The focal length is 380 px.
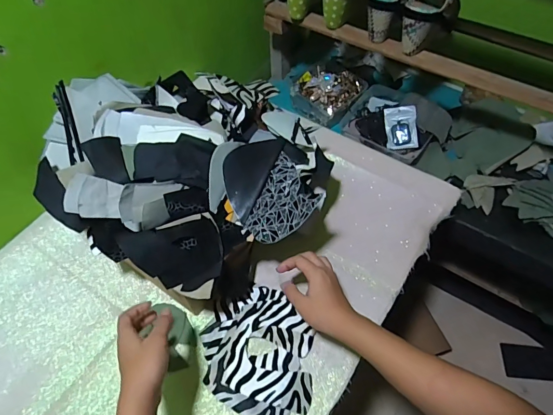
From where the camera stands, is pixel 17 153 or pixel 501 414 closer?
pixel 501 414

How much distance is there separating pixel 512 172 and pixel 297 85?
1.796 feet

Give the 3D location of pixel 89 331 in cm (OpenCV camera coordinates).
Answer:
(-28.8, 19.1, 58.6)

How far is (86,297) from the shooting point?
2.023 ft

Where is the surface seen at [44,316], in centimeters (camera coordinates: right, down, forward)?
(-36.5, 17.1, 59.8)

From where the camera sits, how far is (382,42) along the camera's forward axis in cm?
75.4

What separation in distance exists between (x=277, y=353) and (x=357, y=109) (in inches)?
25.29

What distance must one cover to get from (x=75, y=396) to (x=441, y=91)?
3.522 feet

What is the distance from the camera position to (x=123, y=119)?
0.553m

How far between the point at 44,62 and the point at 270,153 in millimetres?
366

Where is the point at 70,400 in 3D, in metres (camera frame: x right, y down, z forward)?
(-0.288, 0.270, 0.531)

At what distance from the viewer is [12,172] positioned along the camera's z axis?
61.4cm

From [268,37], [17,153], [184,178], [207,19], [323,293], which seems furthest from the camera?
[268,37]

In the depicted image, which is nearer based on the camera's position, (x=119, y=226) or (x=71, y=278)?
(x=119, y=226)

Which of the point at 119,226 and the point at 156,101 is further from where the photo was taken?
the point at 156,101

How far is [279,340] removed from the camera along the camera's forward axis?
1.852ft

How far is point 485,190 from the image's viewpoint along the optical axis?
32.41 inches

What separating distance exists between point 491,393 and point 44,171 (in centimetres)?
58.1

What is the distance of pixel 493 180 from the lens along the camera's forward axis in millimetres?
830

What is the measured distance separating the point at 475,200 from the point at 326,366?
0.512 metres

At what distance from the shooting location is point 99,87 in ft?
1.765

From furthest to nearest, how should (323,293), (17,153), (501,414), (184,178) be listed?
(17,153) > (184,178) > (323,293) > (501,414)

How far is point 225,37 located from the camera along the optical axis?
0.900m
